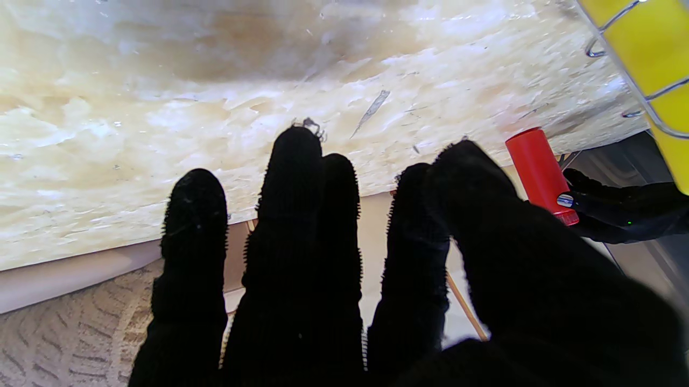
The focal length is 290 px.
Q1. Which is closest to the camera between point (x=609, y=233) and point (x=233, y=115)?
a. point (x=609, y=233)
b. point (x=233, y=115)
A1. b

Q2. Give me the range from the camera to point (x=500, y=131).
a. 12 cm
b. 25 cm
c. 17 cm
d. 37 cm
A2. d

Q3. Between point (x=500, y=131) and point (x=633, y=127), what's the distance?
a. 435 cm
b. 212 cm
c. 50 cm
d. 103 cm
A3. c

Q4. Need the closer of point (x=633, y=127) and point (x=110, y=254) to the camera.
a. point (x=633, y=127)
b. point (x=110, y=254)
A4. b

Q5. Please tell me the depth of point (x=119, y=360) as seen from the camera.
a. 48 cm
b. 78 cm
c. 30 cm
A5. c

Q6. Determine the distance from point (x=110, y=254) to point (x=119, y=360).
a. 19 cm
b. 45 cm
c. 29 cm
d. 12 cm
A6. d

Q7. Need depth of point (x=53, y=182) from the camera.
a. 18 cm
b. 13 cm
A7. a

